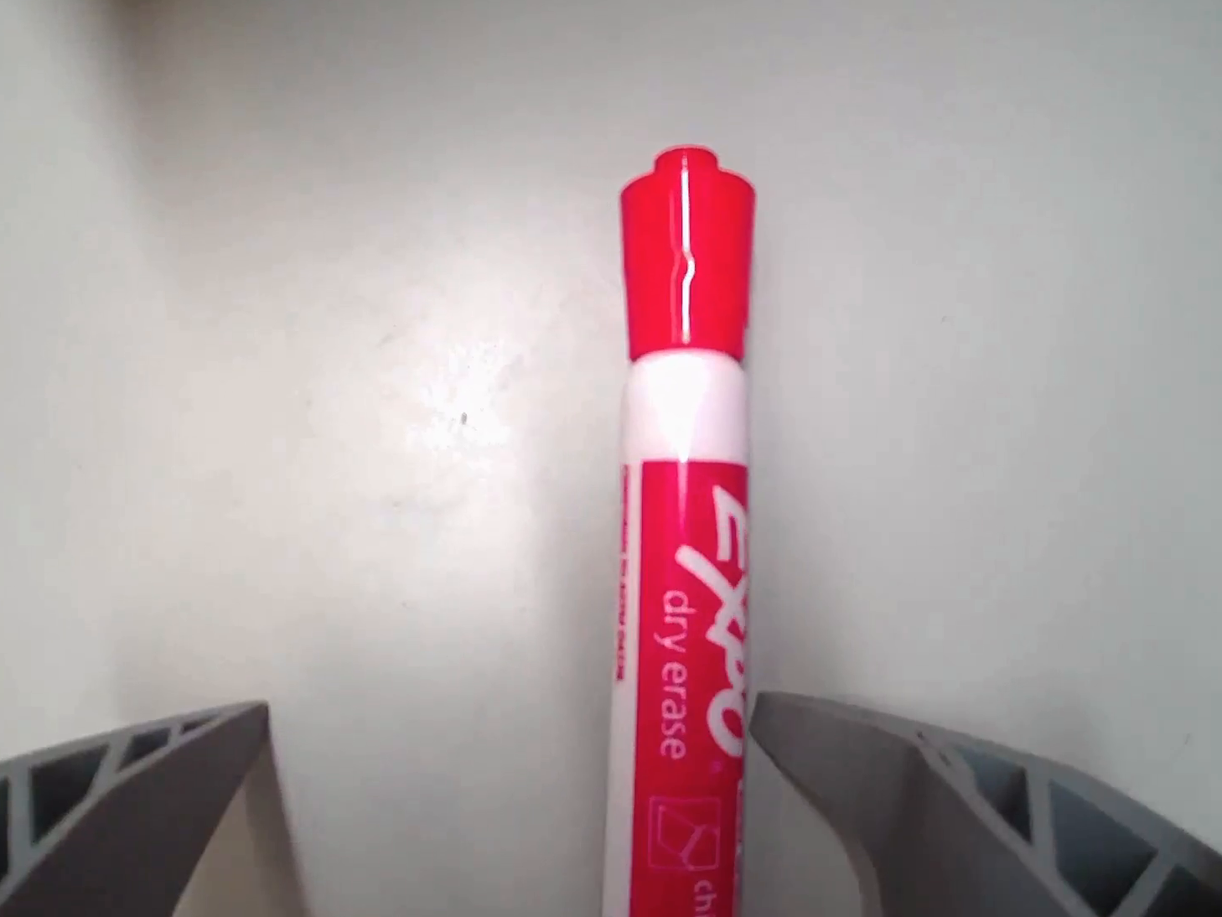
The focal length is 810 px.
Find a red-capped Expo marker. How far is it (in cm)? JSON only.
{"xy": [678, 722], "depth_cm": 9.5}
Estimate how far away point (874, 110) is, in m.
0.115
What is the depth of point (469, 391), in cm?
11.9
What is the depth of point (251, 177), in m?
0.124
